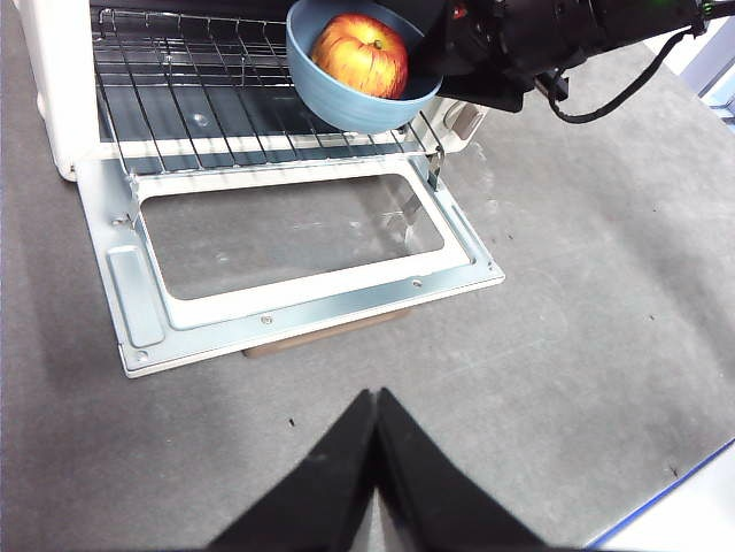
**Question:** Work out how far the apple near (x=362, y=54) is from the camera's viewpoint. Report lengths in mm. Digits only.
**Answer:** 361

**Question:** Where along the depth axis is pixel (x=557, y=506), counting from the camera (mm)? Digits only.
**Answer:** 381

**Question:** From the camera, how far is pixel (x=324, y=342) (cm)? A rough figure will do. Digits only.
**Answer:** 39

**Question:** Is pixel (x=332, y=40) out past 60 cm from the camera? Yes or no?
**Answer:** no

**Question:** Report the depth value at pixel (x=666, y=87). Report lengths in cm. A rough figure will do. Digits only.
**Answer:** 91

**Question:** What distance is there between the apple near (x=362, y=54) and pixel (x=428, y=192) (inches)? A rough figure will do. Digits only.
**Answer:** 6

